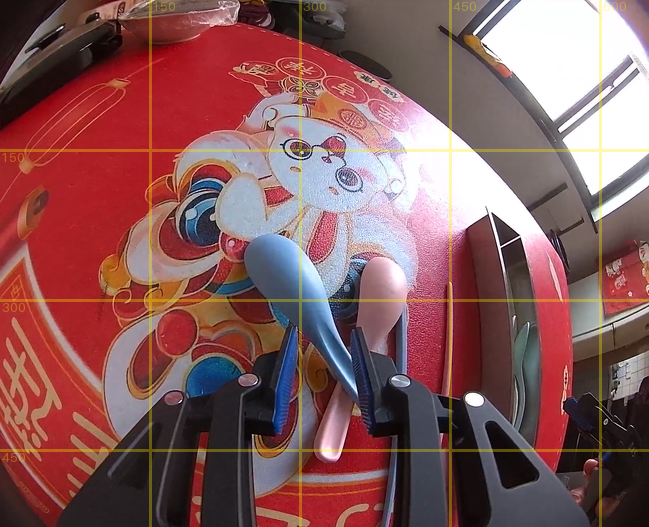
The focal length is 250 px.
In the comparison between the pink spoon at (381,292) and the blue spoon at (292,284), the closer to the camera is the blue spoon.
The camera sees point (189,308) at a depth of 12.4 cm.
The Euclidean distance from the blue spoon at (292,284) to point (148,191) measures 12.0 cm.
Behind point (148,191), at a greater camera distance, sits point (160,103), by 2.6 cm.
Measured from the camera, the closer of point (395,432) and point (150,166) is point (395,432).
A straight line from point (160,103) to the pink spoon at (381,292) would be 26.0 cm long.
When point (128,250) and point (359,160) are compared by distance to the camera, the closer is point (128,250).
